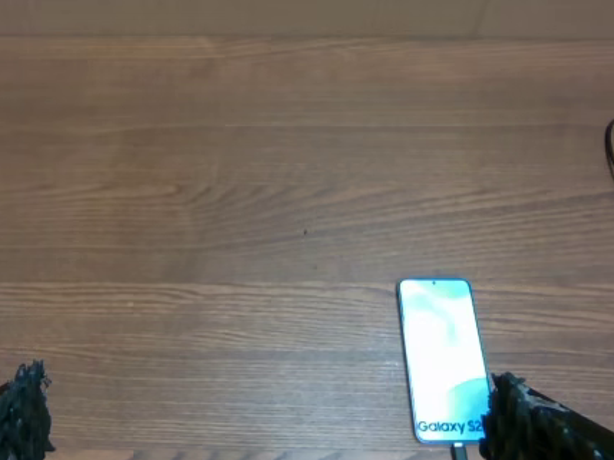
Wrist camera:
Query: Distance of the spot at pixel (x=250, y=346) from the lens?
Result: 458 mm
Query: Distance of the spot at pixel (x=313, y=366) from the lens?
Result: 454 mm
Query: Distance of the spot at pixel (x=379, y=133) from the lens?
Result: 596 mm
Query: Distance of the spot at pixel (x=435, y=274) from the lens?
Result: 509 mm
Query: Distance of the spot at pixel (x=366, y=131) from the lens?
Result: 596 mm
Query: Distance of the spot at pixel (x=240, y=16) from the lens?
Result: 640 mm
